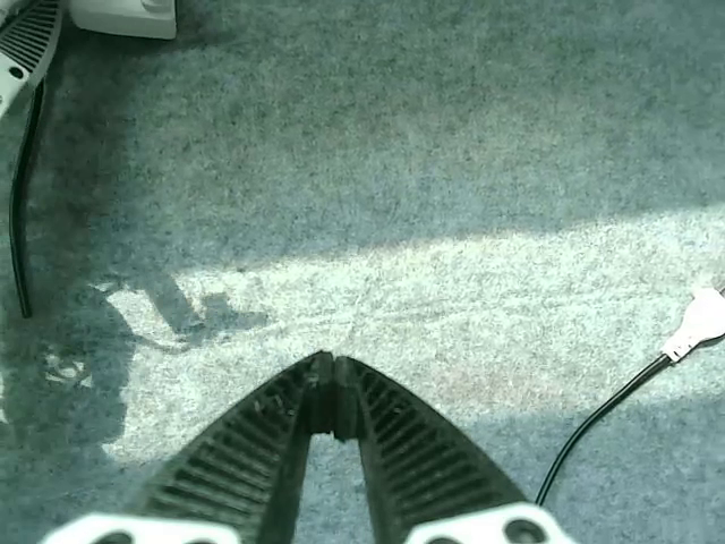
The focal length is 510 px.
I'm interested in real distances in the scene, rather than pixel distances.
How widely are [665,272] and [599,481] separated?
4.35 inches

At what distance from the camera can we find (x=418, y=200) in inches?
10.56

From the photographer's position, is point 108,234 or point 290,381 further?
point 108,234

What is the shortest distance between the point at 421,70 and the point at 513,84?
0.050m

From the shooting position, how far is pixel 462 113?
276 mm

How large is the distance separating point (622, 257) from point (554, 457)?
0.107 m

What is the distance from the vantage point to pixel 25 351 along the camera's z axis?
253 millimetres

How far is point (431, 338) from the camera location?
10.15 inches

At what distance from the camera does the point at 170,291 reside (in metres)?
0.259

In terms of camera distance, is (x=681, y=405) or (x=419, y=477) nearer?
(x=419, y=477)

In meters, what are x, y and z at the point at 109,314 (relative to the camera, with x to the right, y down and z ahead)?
(-0.133, 0.021, 0.256)

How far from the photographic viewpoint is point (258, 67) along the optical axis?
0.278 metres

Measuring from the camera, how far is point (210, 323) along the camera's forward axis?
257 millimetres

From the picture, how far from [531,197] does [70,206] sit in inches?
9.43

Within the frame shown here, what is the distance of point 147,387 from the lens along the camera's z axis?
0.825 feet

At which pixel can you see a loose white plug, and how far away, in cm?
(702, 323), 25.6 cm

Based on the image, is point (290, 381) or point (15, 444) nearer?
point (290, 381)

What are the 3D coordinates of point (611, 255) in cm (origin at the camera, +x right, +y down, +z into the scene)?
(12.2, -0.9, 26.6)
